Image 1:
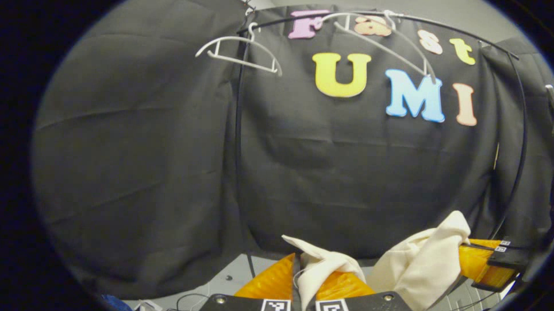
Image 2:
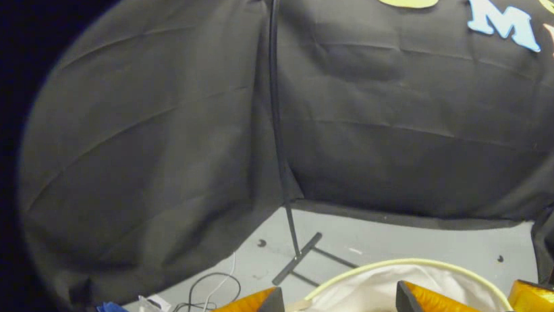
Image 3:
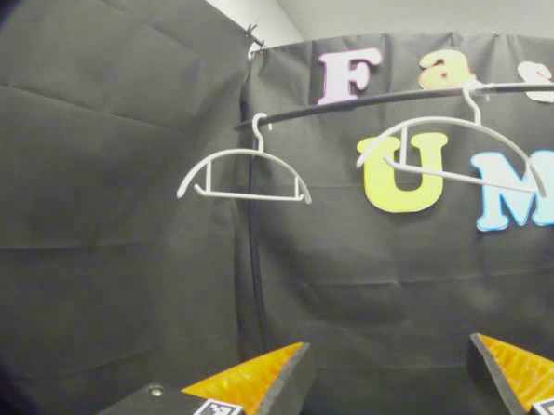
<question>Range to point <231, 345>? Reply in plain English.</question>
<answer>About 98 cm.</answer>
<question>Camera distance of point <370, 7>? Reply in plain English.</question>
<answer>It's roughly 199 cm from the lens.</answer>
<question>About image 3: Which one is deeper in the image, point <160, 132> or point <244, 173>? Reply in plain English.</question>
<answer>Point <244, 173> is the farther one.</answer>
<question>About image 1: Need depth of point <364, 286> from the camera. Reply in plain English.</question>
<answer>Around 8 cm.</answer>
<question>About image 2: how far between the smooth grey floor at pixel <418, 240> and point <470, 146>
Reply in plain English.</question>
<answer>Around 51 cm, point to point.</answer>
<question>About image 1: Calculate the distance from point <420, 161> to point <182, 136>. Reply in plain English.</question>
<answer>116 cm</answer>
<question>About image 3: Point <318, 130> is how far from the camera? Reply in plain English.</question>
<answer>Somewhere near 111 cm.</answer>
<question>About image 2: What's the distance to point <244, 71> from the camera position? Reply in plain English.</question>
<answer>About 84 cm.</answer>
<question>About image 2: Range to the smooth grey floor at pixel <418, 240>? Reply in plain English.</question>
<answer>I'd estimate 70 cm.</answer>
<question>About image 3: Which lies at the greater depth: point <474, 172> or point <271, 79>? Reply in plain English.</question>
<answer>Point <271, 79> is farther.</answer>
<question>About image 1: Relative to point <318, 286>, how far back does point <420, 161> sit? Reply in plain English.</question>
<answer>61 cm more distance.</answer>
